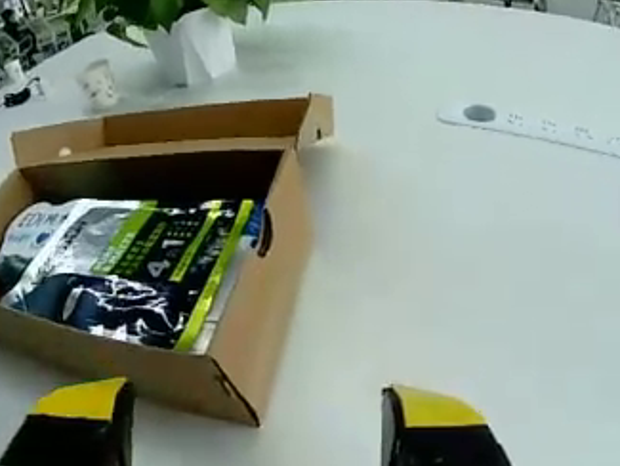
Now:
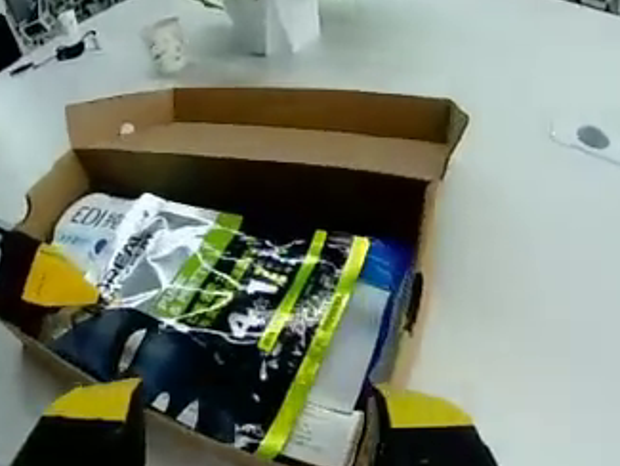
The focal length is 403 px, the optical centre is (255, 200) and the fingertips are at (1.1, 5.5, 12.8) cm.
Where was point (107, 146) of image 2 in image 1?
[46, 162]
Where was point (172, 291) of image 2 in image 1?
[104, 257]
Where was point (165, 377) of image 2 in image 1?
[99, 315]
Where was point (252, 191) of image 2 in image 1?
[158, 181]
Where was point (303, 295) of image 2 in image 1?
[203, 243]
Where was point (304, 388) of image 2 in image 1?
[203, 313]
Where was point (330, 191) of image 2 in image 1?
[215, 170]
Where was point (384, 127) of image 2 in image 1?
[266, 123]
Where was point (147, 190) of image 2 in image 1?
[82, 195]
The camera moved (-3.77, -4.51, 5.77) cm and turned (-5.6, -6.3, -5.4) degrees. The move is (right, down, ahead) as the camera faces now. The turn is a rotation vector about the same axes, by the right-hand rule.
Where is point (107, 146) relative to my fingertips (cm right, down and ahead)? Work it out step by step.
In image 1: (46, 162)
Lens distortion: too large to triangulate
Estimated depth ≈ 30.9 cm
Right of the camera ≈ -12.0 cm
Down from the camera ≈ -4.5 cm
From the fingertips = (right, down, depth) − fingertips = (-12.0, -4.5, 30.9) − (1.1, 5.5, 12.8) = (-13.1, -10.0, 18.1) cm
Between the fingers? no
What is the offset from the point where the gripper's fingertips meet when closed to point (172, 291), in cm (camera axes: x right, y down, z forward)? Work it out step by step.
In image 1: (104, 257)
Lens distortion: small
With the camera's turn undone = (104, 257) rotated by (5.6, 6.3, 5.4) degrees = (151, 204)
Disparity in y = 204 − 291 = -87 px
Pixels from centre = 204 − 200 = 4 px
Depth = (focal length × move down − pixels from centre × move ahead) ÷ disparity = (403 × (-4.51) − 4 × 5.77) ÷ (-87) = (-1817.53 − 23.08) ÷ (-87) = -1840.61 ÷ (-87) = 21.2 cm
Right of the camera ≈ -4.5 cm
Down from the camera ≈ 4.9 cm
From the fingertips = (right, down, depth) − fingertips = (-4.5, 4.9, 21.2) − (1.1, 5.5, 12.8) = (-5.6, -0.6, 8.4) cm
Between the fingers? no
